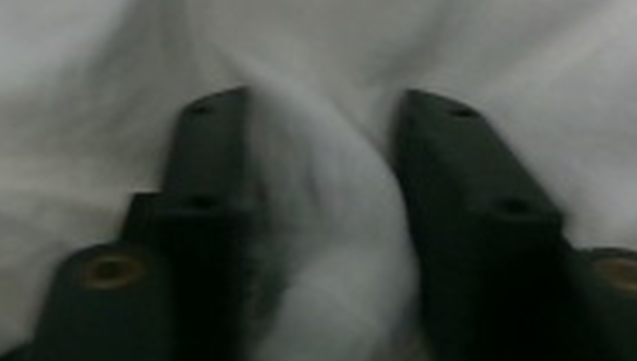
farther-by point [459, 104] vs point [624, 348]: 1.4 inches
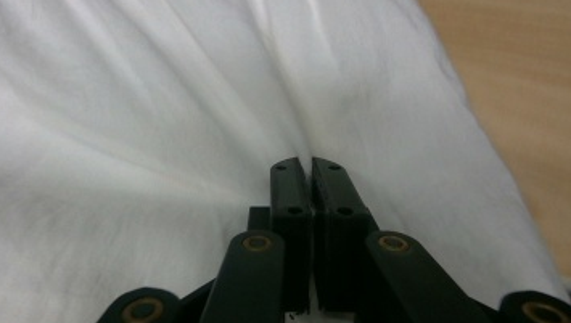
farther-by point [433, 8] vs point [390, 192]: 1.3 inches
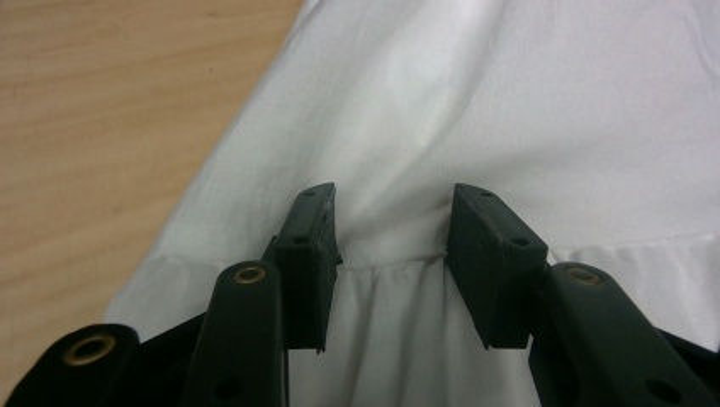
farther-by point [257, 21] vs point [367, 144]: 2.0 inches
